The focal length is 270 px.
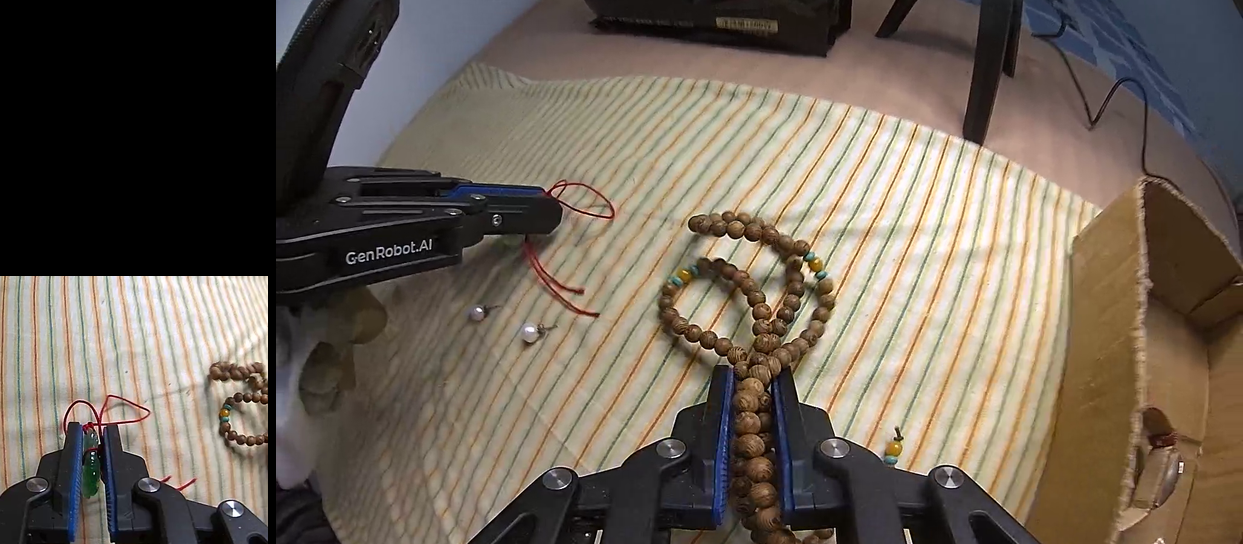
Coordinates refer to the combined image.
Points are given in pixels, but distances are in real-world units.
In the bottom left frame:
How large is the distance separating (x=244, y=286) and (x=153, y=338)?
121mm

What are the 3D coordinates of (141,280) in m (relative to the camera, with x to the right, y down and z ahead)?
(0.007, -0.089, 0.175)

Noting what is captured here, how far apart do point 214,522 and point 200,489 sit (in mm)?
80

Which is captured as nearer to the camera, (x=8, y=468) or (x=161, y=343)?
(x=8, y=468)

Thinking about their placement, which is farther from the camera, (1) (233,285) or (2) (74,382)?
(1) (233,285)

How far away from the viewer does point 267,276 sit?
0.234m

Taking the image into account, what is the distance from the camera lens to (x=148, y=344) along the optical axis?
165 mm

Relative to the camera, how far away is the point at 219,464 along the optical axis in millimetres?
163

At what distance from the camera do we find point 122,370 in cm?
15.5

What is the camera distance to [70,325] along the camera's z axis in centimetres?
14.9

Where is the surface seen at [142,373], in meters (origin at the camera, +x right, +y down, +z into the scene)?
(0.005, -0.021, 0.159)

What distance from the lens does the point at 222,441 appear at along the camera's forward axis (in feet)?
0.549

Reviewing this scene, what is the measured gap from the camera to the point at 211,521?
7.7 cm

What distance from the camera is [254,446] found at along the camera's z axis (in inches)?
6.90

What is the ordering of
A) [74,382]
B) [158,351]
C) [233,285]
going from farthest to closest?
[233,285] → [158,351] → [74,382]

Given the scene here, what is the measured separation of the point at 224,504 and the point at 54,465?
0.194ft

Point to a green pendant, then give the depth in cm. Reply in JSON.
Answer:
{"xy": [91, 473], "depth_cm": 12.8}

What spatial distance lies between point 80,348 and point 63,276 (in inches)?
2.05
